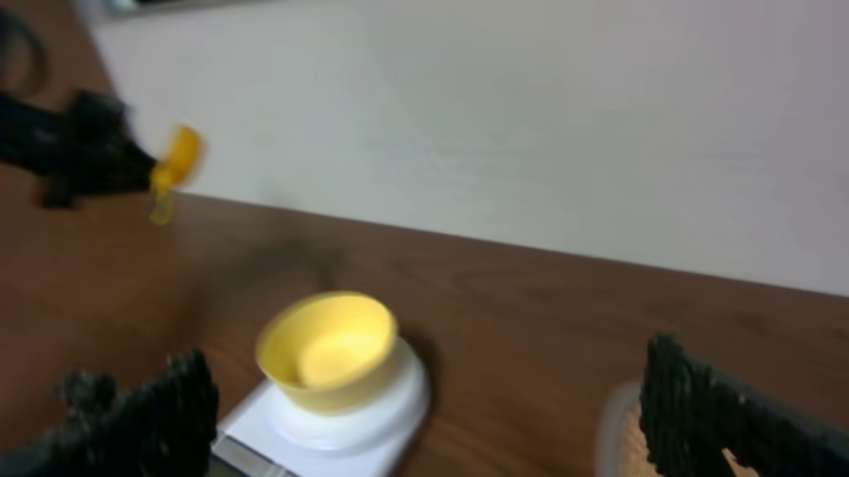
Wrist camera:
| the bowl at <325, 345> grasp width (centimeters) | 11.8 |
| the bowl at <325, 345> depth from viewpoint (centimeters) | 42.3 |
